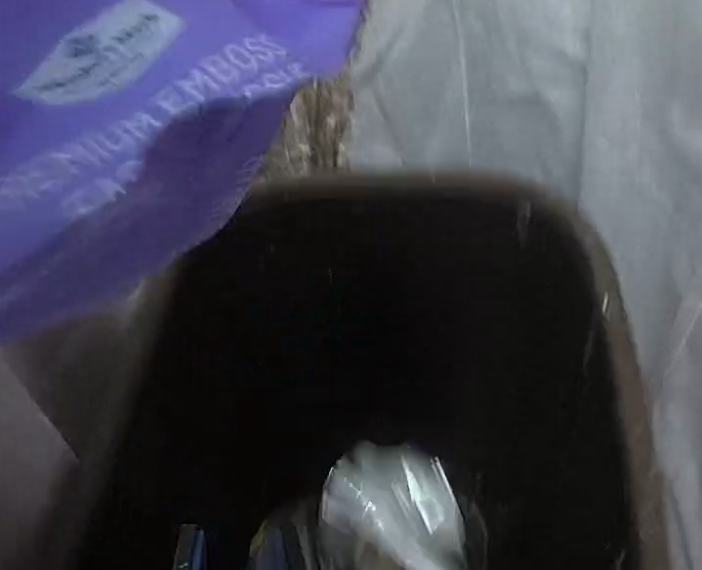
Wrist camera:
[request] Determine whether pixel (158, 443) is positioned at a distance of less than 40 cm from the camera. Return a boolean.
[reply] true
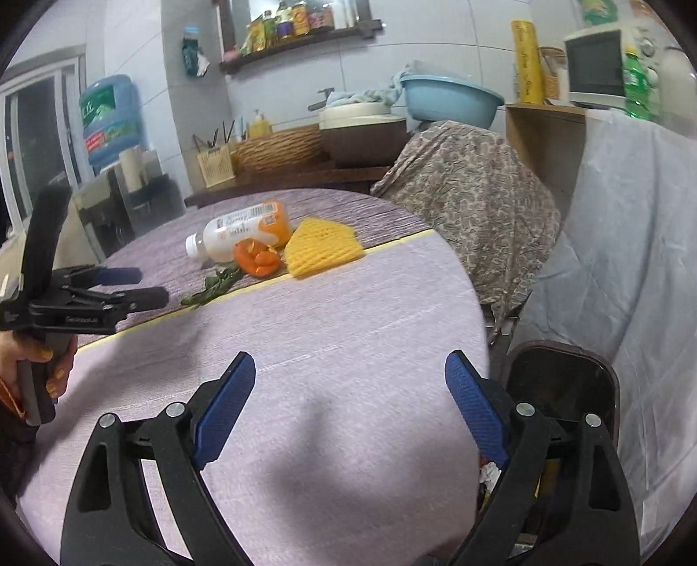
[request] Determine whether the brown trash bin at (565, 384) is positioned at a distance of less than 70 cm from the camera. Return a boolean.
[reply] true
